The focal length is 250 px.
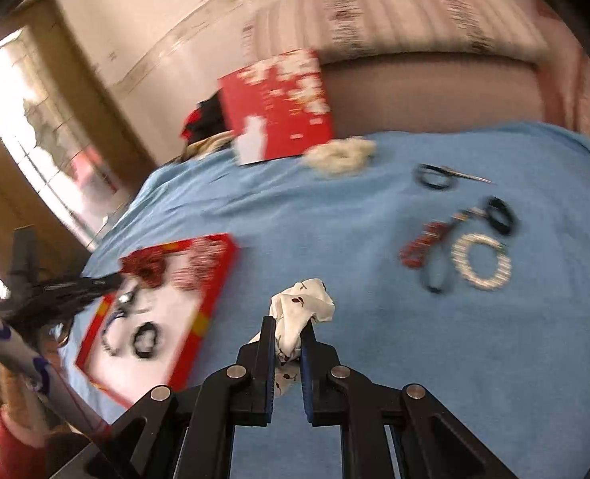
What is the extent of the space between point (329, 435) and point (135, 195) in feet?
4.316

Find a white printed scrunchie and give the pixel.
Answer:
[303,308]

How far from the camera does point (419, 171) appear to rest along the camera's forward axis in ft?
1.070

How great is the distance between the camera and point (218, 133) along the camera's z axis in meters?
0.724

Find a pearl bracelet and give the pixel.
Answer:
(481, 261)

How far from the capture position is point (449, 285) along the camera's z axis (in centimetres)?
20.1

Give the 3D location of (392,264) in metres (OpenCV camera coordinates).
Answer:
(0.101, 0.024, 0.240)

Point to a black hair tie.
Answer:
(501, 215)

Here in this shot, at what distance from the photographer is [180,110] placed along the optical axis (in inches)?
37.94

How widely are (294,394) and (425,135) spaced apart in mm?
500

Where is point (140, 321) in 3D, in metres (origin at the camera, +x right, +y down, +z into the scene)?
(-0.231, 0.119, 0.298)

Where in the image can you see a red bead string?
[423, 243]

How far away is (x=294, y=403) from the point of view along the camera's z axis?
17.3 centimetres

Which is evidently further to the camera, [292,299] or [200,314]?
[200,314]

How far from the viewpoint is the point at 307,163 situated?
0.430 meters

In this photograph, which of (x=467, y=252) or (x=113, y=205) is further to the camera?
(x=113, y=205)

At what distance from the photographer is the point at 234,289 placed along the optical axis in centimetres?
29.6

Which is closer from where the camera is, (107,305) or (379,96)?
(107,305)

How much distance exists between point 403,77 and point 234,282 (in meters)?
0.524

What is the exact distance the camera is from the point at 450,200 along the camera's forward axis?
10.67 inches

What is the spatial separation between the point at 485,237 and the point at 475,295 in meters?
0.077
